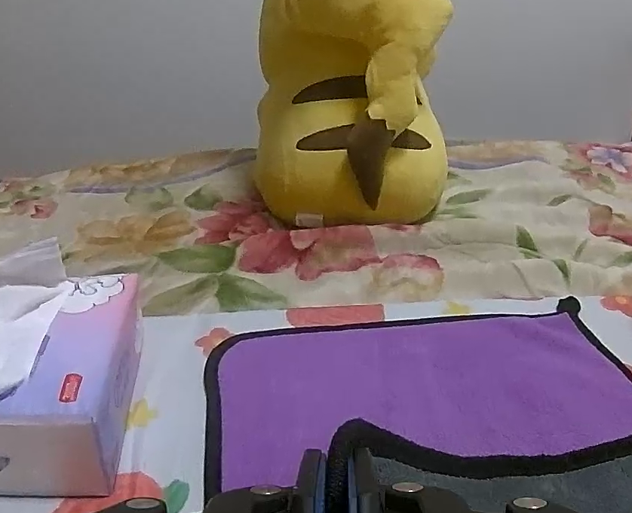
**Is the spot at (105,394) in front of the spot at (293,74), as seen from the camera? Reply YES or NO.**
YES

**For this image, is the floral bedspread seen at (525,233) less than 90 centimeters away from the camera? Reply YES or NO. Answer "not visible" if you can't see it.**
YES

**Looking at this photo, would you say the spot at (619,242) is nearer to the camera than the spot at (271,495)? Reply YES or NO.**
NO

